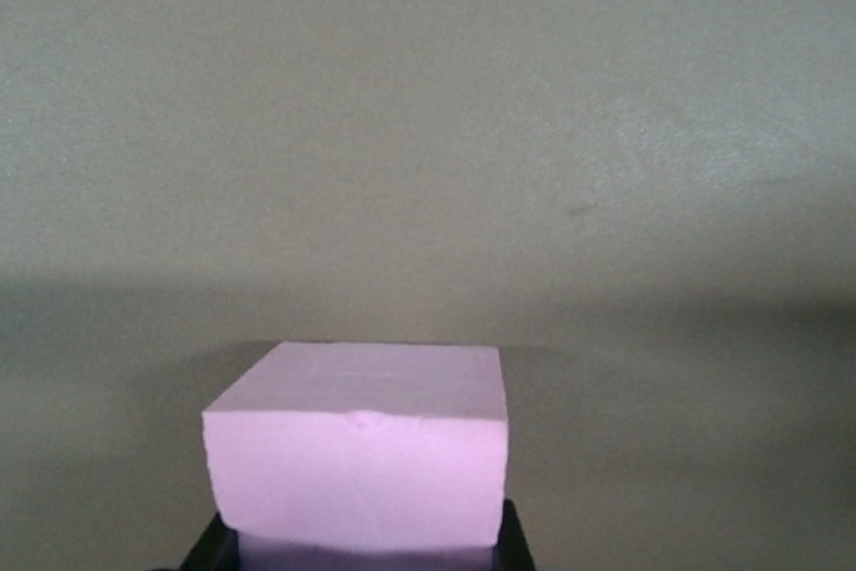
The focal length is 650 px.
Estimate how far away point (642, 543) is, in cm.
22.6
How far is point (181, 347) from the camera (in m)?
0.212
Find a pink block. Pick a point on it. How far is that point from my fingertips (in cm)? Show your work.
Where the fingertips would meet: pixel (369, 549), depth ≈ 16.4 cm
Pink block: pixel (350, 447), depth ≈ 12.9 cm
Ahead = object depth - fingertip depth = 12.9 - 16.4 = -3.5 cm
Right of the fingertips ≈ -0.2 cm
Down from the fingertips ≈ -3.4 cm
Total distance = sqrt(ahead^2 + right^2 + down^2) = sqrt((-3.5)^2 + (-0.2)^2 + (-3.4)^2) = 4.9 cm
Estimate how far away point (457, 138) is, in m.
0.207
